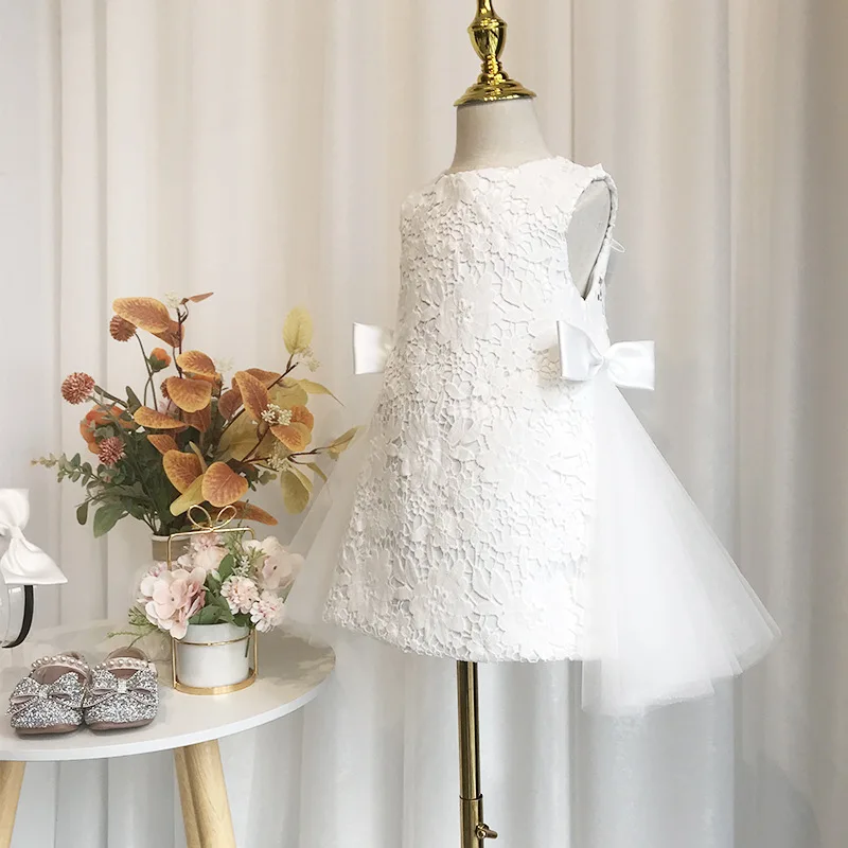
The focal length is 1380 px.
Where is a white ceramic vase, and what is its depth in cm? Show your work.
Location: (213, 656)
Edges: (177, 665), (248, 648)
Span in the image = √((248 − 177)² + (665 − 648)²) = 73 px
Real span ≈ 7.0 cm
Distance = focal length × real span ÷ span in the image = 1380 × 7.0 ÷ 73 = 132.3 cm
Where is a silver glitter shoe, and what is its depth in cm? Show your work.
Location: (122, 691)
Edges: (102, 729), (143, 652)
Span in the image = √((143 − 102)² + (729 − 652)²) = 87 px
Real span ≈ 7.9 cm
Distance = focal length × real span ÷ span in the image = 1380 × 7.9 ÷ 87 = 125.3 cm
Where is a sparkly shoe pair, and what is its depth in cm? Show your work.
Location: (86, 693)
Edges: (9, 704), (157, 684)
Span in the image = √((157 − 9)² + (704 − 684)²) = 149 px
Real span ≈ 13.4 cm
Distance = focal length × real span ÷ span in the image = 1380 × 13.4 ÷ 149 = 124.1 cm
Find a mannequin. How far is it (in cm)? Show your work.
Location: (529, 145)
Edges: (467, 103), (599, 251)
Span in the image = √((599 − 467)² + (251 − 103)²) = 198 px
Real span ≈ 17.1 cm
Distance = focal length × real span ÷ span in the image = 1380 × 17.1 ÷ 198 = 119.2 cm
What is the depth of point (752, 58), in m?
1.396
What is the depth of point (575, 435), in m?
1.133
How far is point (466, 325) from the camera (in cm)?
115.1
